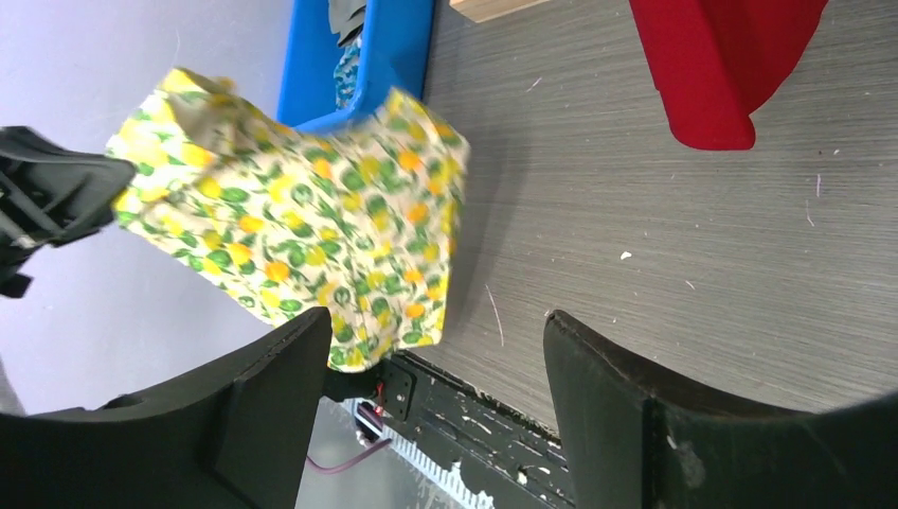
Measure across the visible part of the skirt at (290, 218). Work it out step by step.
Physical size ≈ 30.1 cm
Edge pixels: (123, 193), (455, 243)
Apparent size = √((455 - 123)² + (243 - 193)²) = 336 px
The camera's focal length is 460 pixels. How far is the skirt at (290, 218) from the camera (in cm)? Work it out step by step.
Depth = focal length · physical size / apparent size = 460 · 30.1 / 336 = 41.2 cm
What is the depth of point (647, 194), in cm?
42.3
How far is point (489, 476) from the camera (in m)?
0.525
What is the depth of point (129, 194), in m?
0.381
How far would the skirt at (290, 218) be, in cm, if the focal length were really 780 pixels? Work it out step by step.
Depth = focal length · physical size / apparent size = 780 · 30.1 / 336 = 69.9 cm
